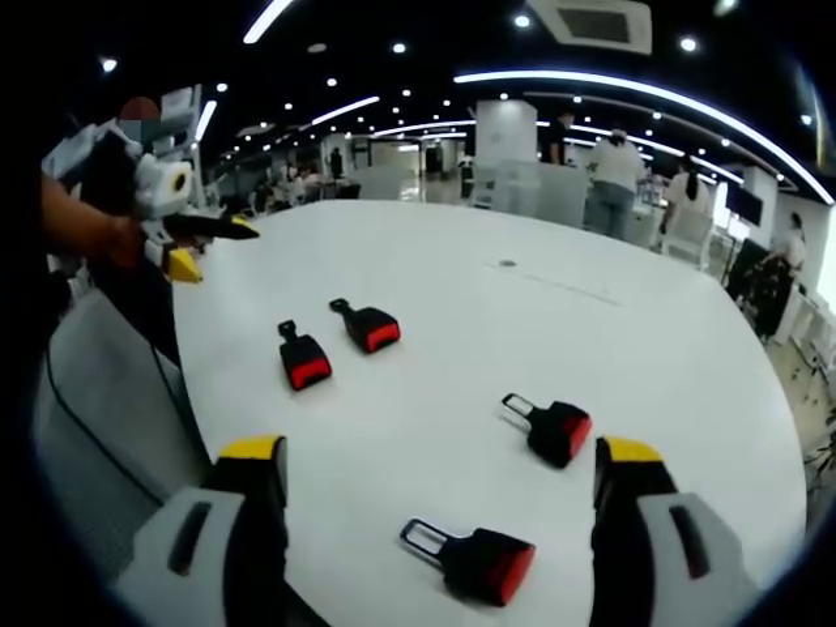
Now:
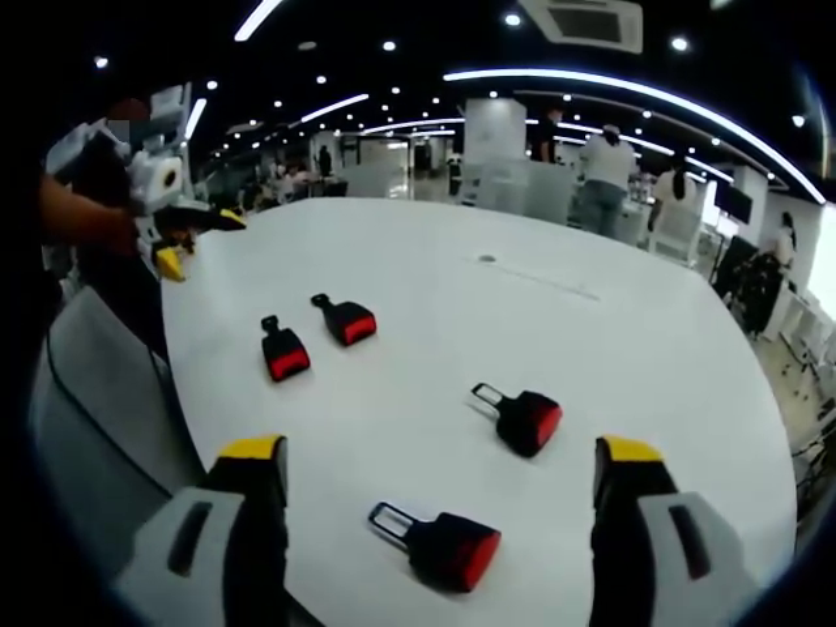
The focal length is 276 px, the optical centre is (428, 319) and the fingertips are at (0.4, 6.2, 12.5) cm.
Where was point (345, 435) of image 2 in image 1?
[372, 448]
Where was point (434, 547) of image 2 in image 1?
[469, 563]
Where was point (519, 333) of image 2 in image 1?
[543, 341]
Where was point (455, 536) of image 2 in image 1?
[490, 551]
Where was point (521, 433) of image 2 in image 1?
[553, 444]
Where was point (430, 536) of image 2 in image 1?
[465, 552]
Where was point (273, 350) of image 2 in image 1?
[292, 358]
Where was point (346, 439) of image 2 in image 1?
[374, 452]
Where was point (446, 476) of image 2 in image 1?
[478, 490]
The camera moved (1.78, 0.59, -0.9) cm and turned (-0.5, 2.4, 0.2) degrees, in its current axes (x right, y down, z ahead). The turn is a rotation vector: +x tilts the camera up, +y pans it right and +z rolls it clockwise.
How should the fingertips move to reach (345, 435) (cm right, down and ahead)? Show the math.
Same point in image 1: (372, 448)
Lens distortion: too large to triangulate
Estimated depth ≈ 22.7 cm
Right of the camera ≈ -7.6 cm
Down from the camera ≈ 10.6 cm
Offset = (right, down, depth) - fingertips = (-7.6, 10.6, 22.7) - (0.4, 6.2, 12.5) = (-8.0, 4.4, 10.2) cm
Would closing now pinch that exact spot? no
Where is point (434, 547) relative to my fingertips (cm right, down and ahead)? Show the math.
Same point in image 1: (469, 563)
Lens distortion: too large to triangulate
Estimated depth ≈ 12.8 cm
Right of the camera ≈ 0.4 cm
Down from the camera ≈ 14.1 cm
Offset = (right, down, depth) - fingertips = (0.4, 14.1, 12.8) - (0.4, 6.2, 12.5) = (0.0, 7.9, 0.3) cm
Would closing now pinch that exact spot? no
